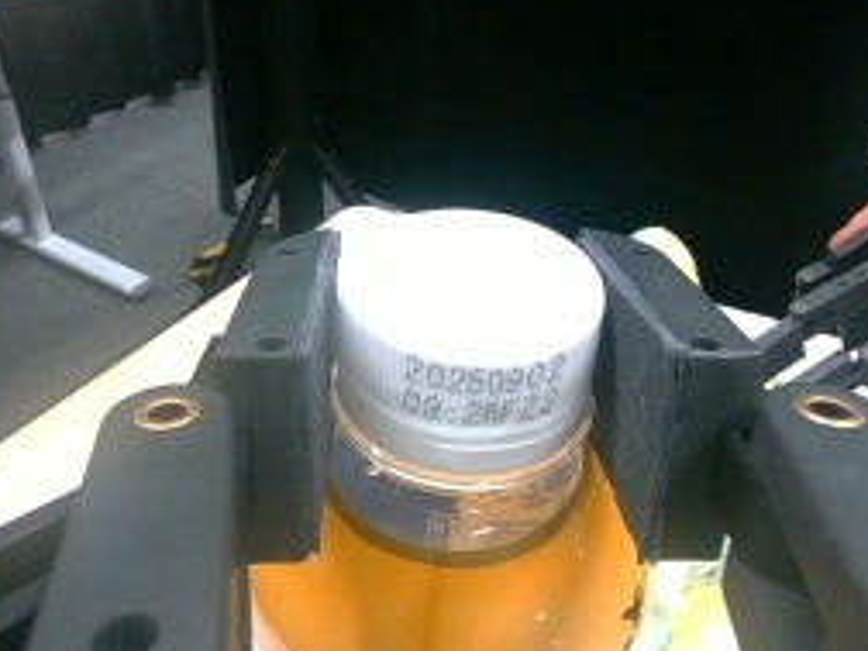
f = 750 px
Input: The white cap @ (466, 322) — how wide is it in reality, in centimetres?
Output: 3.2 cm
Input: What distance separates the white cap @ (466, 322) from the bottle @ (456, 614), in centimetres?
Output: 3.9 cm
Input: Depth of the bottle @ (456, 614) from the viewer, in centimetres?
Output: 9.7 cm
